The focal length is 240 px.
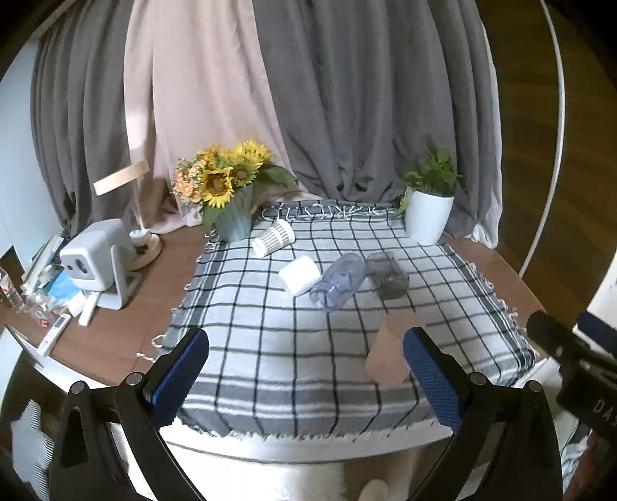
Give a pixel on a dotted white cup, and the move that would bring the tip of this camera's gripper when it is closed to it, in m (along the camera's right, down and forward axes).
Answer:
(274, 237), offset (-0.076, -0.094, 0.443)

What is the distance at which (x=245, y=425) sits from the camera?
0.299m

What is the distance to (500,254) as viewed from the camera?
57.0cm

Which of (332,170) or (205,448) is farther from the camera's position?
(332,170)

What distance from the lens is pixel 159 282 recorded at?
522 mm

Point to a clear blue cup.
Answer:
(339,281)

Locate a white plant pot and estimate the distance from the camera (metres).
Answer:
[426,220], 0.570 metres

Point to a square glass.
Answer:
(388, 276)

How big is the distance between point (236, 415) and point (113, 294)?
428mm

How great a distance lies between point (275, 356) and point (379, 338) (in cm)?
16.9

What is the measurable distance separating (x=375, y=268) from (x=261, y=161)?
0.391 meters

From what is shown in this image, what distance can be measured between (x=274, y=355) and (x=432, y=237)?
0.524m

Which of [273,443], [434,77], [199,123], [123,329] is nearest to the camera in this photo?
[273,443]

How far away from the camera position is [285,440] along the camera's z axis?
1.085 ft

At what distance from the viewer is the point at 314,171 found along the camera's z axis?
2.364 ft

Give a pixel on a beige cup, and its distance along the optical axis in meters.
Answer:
[390,353], 0.270 meters

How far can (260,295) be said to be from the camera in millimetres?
474

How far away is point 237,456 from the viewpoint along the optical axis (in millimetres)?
325

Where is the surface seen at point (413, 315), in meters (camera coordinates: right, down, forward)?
(0.143, 0.070, 0.284)

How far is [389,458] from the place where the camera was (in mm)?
353

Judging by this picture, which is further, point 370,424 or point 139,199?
point 139,199

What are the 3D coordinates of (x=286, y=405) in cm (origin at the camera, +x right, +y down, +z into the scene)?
(-2.7, 20.1, 28.9)

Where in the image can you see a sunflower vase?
[231,200]
